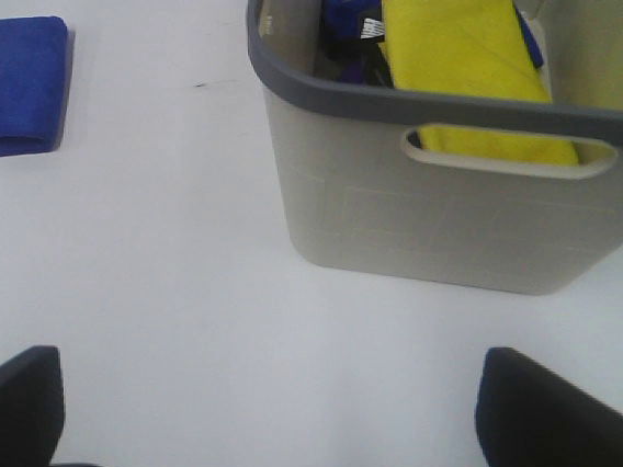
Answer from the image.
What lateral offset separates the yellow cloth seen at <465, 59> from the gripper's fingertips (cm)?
16.3 to the right

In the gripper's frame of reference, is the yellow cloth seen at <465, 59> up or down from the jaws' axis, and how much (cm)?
5.2 up

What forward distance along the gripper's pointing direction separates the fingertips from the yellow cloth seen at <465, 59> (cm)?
36.2

